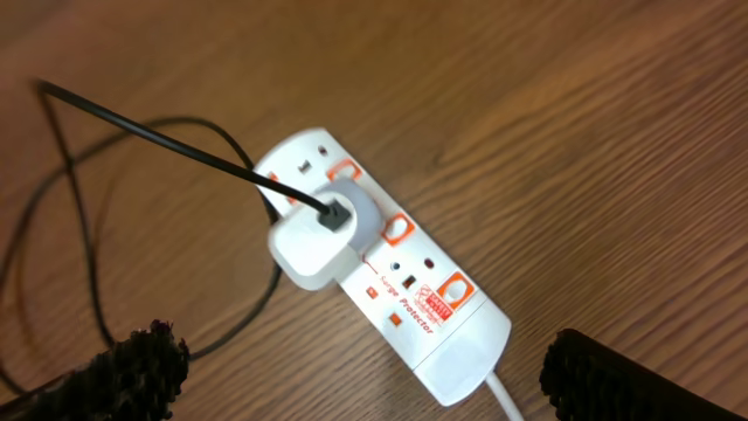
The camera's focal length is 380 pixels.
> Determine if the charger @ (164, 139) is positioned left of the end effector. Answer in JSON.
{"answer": true}
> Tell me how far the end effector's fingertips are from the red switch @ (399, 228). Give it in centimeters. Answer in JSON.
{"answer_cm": 15.9}
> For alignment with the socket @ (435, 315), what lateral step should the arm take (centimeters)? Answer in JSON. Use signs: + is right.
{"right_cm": 3.9}
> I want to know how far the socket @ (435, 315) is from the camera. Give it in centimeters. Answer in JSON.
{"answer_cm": 23.3}
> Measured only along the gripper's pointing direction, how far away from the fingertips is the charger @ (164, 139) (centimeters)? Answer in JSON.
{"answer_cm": 7.9}
